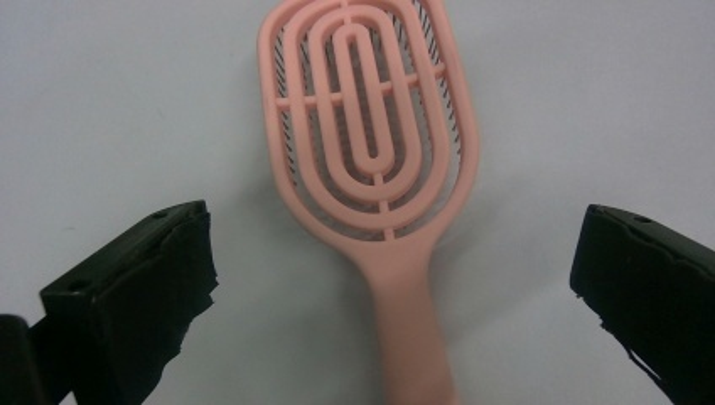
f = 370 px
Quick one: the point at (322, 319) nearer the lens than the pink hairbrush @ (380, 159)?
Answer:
no
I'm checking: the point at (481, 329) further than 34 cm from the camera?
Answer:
no
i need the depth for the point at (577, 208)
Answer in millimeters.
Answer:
148 mm
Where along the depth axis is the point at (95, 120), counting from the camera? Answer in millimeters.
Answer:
186 mm
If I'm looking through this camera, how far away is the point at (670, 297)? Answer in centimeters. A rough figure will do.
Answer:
7 cm
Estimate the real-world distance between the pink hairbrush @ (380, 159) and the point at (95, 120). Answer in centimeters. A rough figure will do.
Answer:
16 cm
